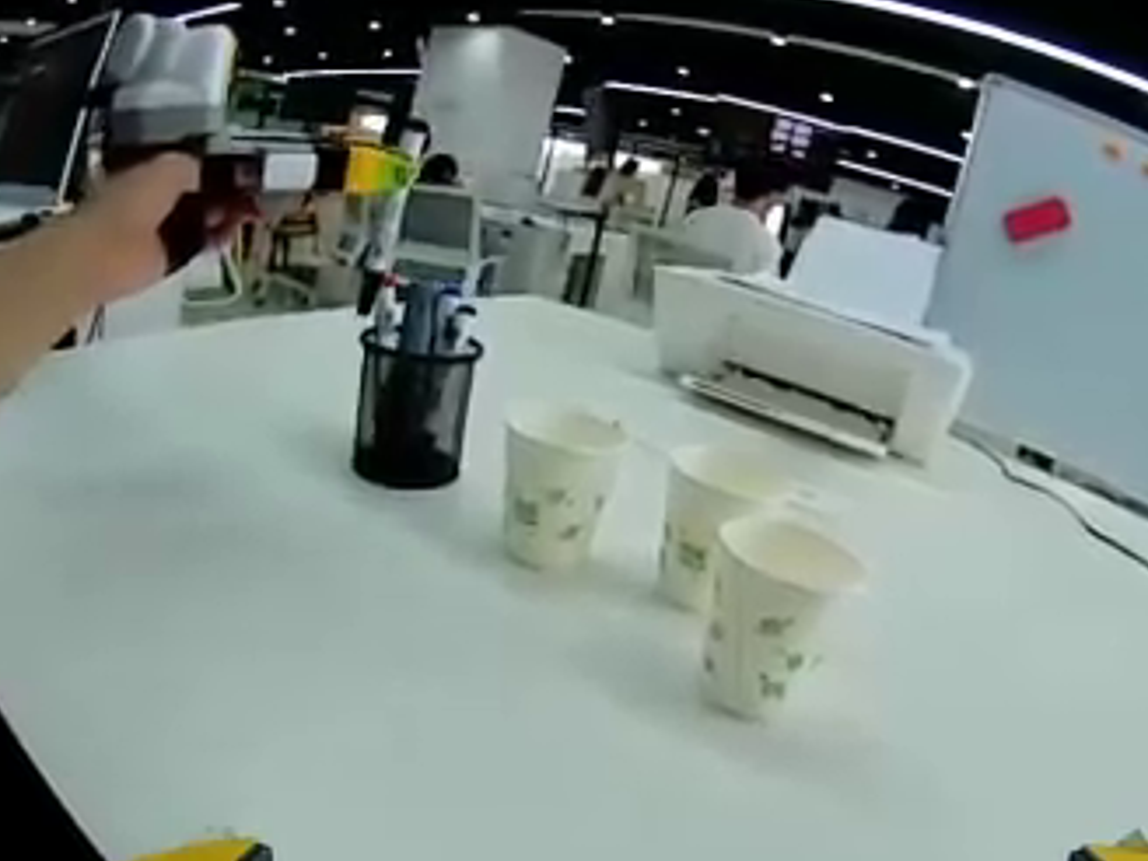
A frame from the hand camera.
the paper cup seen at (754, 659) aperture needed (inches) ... 2
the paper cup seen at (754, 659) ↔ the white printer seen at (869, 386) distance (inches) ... 26
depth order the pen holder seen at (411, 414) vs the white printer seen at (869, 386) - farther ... white printer
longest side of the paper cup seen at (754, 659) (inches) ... 4
